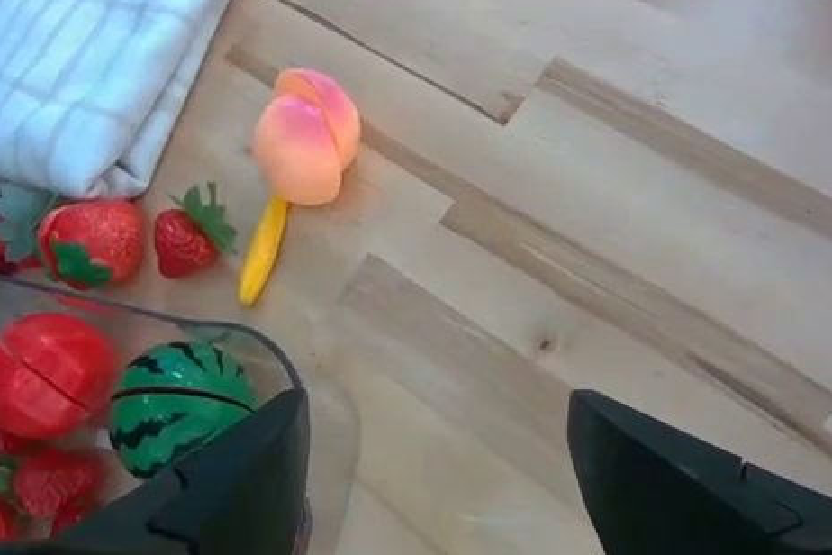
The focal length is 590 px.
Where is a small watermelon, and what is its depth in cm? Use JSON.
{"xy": [182, 397], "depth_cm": 22.9}
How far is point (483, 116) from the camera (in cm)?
28.9
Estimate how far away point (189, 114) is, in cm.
32.1
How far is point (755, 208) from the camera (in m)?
0.26
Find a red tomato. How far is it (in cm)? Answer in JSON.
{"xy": [47, 368], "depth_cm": 24.7}
